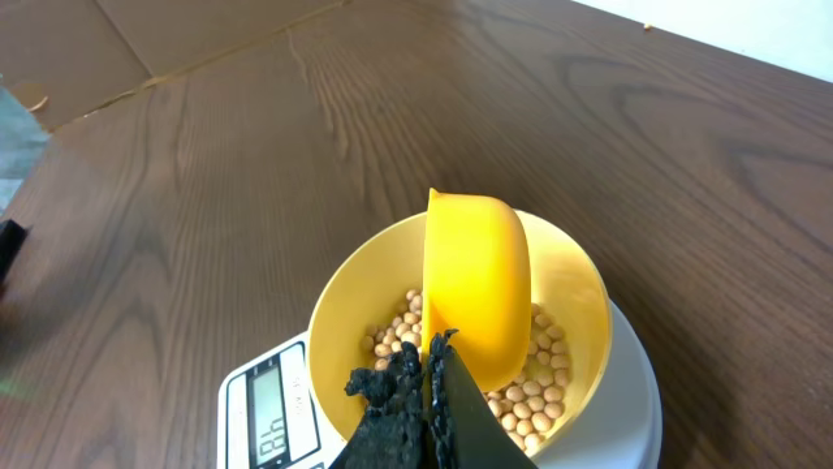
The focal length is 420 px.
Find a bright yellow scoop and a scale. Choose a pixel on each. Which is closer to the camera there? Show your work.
Bright yellow scoop: at (475, 269), depth ≈ 11.6 cm
Scale: at (276, 431), depth ≈ 22.3 cm
Depths: 11.6 < 22.3
Answer: bright yellow scoop
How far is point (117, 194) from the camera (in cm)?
50.8
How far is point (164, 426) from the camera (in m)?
0.266
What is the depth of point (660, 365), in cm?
21.0
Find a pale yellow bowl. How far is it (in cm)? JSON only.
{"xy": [380, 272], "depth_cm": 21.1}
